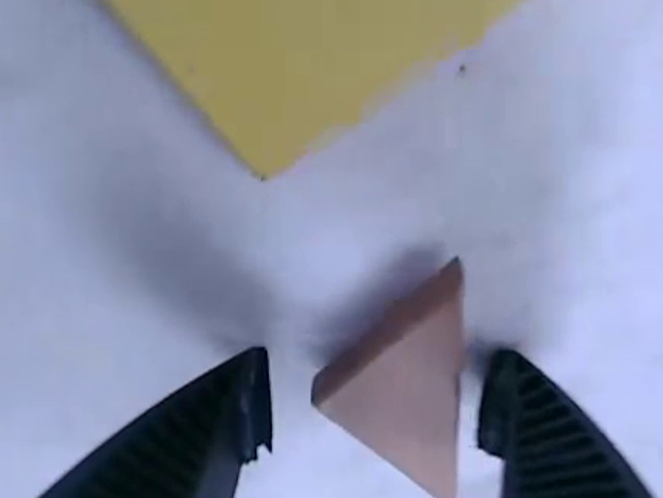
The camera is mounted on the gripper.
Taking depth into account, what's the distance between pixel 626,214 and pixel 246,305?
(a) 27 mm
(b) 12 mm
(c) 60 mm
c
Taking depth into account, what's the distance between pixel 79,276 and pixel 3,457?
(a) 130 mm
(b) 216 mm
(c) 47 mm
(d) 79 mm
c
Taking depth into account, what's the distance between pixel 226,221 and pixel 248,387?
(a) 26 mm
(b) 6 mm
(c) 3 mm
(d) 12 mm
a
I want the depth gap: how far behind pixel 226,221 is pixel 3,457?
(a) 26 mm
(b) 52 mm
a
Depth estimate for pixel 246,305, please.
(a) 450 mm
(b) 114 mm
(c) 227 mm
b
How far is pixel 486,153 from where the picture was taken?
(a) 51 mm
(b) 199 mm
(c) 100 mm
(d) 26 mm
c
